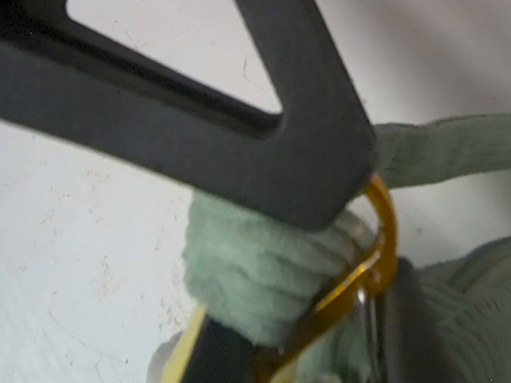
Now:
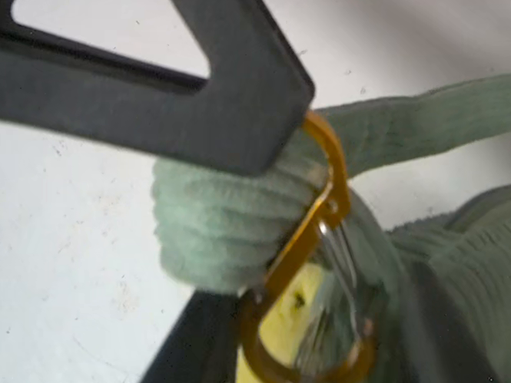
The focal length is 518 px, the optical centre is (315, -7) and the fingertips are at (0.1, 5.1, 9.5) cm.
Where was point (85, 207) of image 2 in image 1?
[72, 181]
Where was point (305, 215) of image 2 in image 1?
[346, 275]
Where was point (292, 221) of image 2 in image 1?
[332, 278]
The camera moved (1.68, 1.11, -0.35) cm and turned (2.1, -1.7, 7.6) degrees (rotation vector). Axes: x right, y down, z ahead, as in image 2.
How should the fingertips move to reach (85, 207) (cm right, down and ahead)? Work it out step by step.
In image 1: (72, 181)
Lens distortion: small
Without the rotation = (72, 181) rotated by (-2.1, 1.7, -7.6) degrees = (115, 230)
Parallax in x = 115 - 85 = 30 px
Pixels from centre = 115 - 315 = -200 px
Depth = (focal length * move right - pixels from centre * move ahead) / parallax = (518 * 1.68 - (-200) * (-0.35)) / 30 = (870.24 - 70) / 30 = 800.24 / 30 = 26.7 cm
Right of the camera ~ -11.9 cm
Down from the camera ~ 10.3 cm
Offset = (right, down, depth) - fingertips = (-11.9, 10.3, 26.7) - (0.1, 5.1, 9.5) = (-12.0, 5.2, 17.2) cm
Would closing now pinch that exact spot? no
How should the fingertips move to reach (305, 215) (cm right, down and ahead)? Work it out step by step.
In image 1: (346, 275)
Lens distortion: small
Without the rotation = (346, 275) rotated by (-2.1, 1.7, -7.6) degrees = (401, 293)
Parallax in x = 401 - 305 = 96 px
Pixels from centre = 401 - 315 = 86 px
Depth = (focal length * move right - pixels from centre * move ahead) / parallax = (518 * 1.68 - 86 * (-0.35)) / 96 = (870.24 - (-30.1)) / 96 = 900.34 / 96 = 9.4 cm
Right of the camera ~ -0.2 cm
Down from the camera ~ 3.8 cm
Offset = (right, down, depth) - fingertips = (-0.2, 3.8, 9.4) - (0.1, 5.1, 9.5) = (-0.3, -1.3, -0.1) cm
Would closing now pinch that exact spot? maybe
